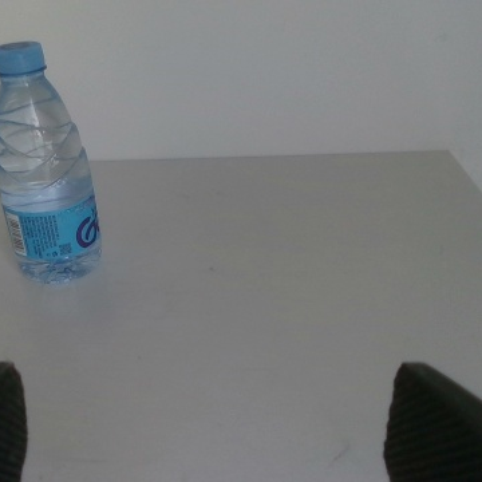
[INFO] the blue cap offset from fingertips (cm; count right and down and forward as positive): (-10, -5, +28)
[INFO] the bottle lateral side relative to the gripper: left
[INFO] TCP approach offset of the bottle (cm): 28
